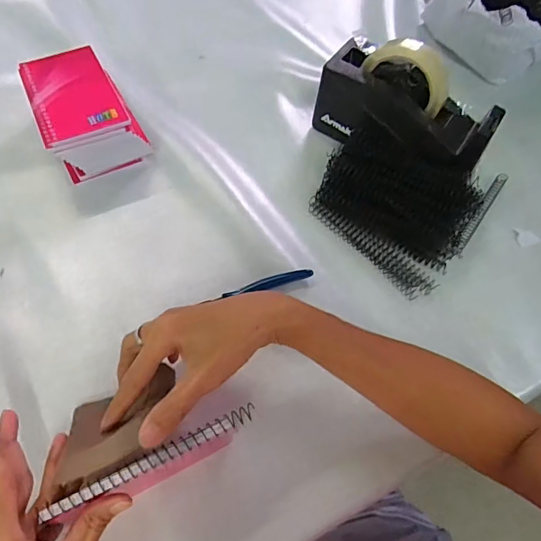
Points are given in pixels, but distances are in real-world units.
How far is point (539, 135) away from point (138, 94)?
1.712 feet

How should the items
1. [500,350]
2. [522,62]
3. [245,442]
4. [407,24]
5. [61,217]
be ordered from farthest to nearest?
1. [407,24]
2. [522,62]
3. [61,217]
4. [500,350]
5. [245,442]

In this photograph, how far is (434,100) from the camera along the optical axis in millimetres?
484

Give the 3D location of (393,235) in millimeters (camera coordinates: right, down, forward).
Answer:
(134, -38, 484)

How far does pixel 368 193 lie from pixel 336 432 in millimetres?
257

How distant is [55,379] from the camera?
39.4 centimetres

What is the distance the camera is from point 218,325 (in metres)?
0.30

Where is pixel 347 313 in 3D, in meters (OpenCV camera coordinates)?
(0.077, 0.043, 0.444)

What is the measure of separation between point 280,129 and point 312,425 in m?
0.37

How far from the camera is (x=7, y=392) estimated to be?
0.38m

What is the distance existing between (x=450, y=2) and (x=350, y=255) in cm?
41.0

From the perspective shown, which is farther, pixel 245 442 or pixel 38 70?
pixel 38 70

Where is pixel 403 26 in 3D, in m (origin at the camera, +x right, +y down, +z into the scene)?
(0.209, -0.382, 0.699)

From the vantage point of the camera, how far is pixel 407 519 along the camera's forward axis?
0.49 metres

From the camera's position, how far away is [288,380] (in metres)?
0.40

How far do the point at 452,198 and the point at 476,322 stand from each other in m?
0.13

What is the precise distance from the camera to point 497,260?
47.9 centimetres

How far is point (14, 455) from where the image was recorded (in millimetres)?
299

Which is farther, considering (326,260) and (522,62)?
(522,62)

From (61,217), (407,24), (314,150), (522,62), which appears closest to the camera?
(61,217)

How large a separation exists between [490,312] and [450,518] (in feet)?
0.91

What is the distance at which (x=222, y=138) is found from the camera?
558 mm

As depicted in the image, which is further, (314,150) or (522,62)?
(522,62)
